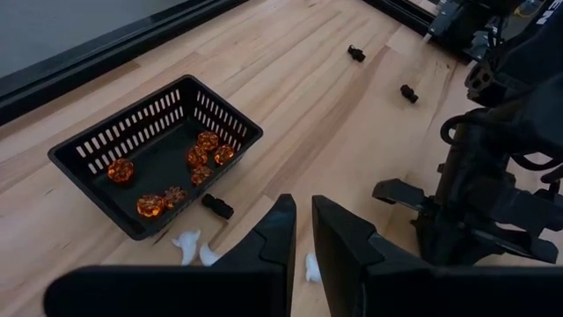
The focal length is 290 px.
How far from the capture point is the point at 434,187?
15.31 inches

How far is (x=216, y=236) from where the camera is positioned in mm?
281

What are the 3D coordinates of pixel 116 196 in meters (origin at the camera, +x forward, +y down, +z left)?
(0.278, 0.035, 0.164)

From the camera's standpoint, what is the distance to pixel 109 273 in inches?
1.33

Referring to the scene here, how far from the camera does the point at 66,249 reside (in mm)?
243

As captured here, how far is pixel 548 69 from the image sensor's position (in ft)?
0.900

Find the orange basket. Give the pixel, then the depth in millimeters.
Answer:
(88, 151), 259 millimeters

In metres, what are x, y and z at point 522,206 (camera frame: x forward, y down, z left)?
(0.235, 0.038, -0.200)

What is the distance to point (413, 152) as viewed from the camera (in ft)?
1.364

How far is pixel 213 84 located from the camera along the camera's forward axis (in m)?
0.393

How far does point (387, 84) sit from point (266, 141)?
26.5 centimetres

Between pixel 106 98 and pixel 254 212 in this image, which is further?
pixel 106 98

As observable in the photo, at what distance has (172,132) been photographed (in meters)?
0.331

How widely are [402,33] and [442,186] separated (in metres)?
0.451

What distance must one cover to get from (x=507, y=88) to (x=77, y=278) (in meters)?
0.366

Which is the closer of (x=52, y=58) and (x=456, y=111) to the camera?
(x=52, y=58)

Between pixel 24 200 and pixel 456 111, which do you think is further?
pixel 456 111

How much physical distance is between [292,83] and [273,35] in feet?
0.378
